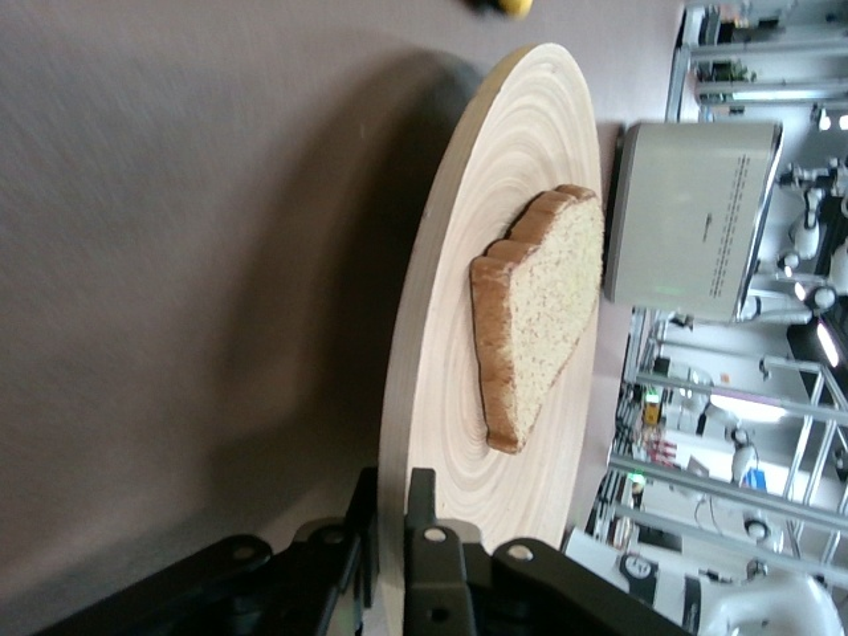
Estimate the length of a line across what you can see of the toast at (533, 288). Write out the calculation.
Physical size ≈ 12.5 cm
Endpoints: (525, 444), (539, 194)
Size in the image = √((539 − 525)² + (444 − 194)²) = 250 px
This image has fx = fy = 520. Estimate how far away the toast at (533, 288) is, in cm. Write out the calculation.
Distance from the camera = focal length × physical size / size in the image = 520 × 12.5 / 250 = 26.0 cm
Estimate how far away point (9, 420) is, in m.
0.093
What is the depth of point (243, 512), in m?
0.152
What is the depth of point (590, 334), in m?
0.384
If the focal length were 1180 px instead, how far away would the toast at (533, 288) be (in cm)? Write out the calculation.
Distance from the camera = focal length × physical size / size in the image = 1180 × 12.5 / 250 = 59.0 cm
